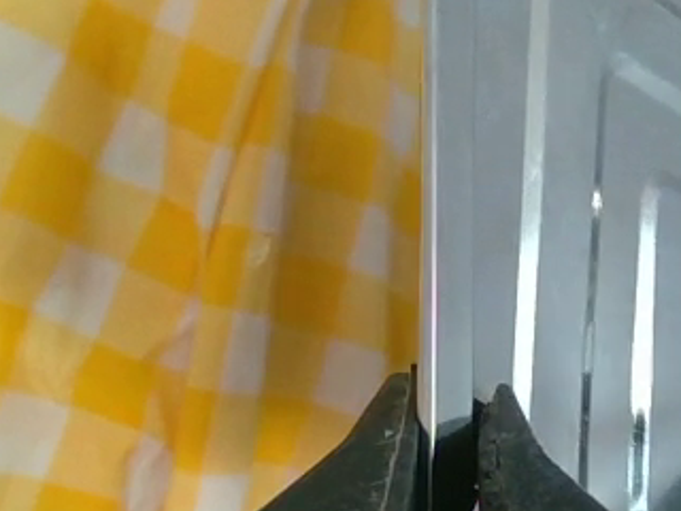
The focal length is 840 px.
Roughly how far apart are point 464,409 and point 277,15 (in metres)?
0.180

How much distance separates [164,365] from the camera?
28.7 centimetres

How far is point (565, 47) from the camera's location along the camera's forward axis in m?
0.196

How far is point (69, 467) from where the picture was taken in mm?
283

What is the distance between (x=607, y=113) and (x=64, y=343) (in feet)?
0.607

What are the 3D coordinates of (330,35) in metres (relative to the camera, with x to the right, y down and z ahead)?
(-0.003, -0.082, 0.320)

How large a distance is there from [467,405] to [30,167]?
0.656 feet

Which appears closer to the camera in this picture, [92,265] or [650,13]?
[650,13]

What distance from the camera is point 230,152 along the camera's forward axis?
27.3cm

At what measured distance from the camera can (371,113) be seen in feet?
1.074

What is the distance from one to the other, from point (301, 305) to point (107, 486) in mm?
89

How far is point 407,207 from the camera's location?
0.341 metres

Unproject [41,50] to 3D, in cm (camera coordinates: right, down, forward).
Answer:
(-9.3, -6.4, 28.0)

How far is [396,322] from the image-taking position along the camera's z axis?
13.11 inches

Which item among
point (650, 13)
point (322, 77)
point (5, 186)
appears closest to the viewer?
point (650, 13)

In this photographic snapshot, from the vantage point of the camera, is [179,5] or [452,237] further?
[179,5]

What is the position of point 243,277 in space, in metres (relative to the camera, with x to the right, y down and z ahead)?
(-0.030, 0.007, 0.272)

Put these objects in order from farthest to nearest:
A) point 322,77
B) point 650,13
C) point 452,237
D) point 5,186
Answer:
1. point 322,77
2. point 5,186
3. point 650,13
4. point 452,237

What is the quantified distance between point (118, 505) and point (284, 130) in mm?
136

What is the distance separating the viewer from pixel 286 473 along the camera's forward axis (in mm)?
311

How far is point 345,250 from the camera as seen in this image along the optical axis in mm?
318

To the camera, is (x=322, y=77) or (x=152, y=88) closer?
(x=152, y=88)

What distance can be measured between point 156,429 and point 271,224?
0.257ft
